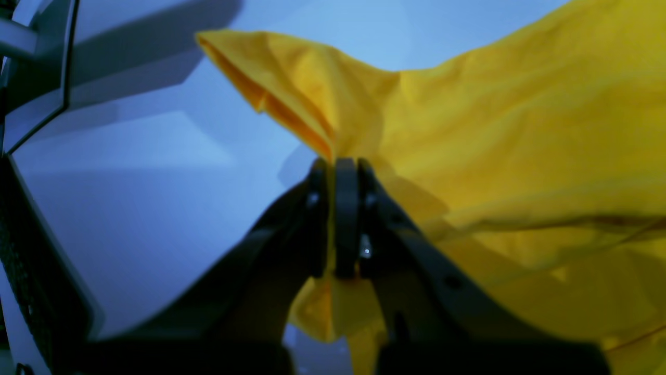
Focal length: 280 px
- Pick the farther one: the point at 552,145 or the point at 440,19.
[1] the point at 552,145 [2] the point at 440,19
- [2]
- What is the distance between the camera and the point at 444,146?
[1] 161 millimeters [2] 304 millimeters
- [1]
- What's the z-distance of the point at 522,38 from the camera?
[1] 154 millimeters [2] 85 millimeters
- [1]
